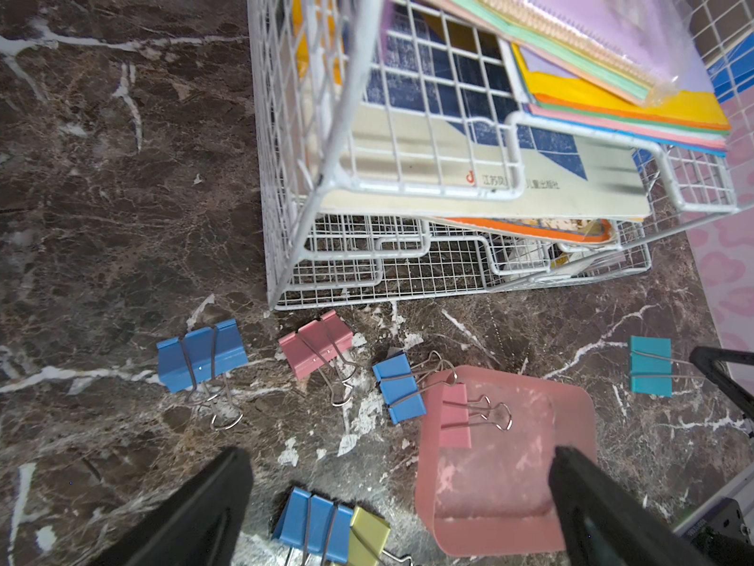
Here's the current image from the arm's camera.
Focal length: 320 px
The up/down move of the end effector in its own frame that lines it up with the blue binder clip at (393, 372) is 104 mm down.
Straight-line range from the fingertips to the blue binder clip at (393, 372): 186 mm.
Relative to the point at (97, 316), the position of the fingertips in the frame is lower.
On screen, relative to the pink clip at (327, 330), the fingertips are lower.
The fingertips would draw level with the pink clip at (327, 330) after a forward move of 148 mm.
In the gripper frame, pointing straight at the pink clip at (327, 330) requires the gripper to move down.
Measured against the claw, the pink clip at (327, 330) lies left.
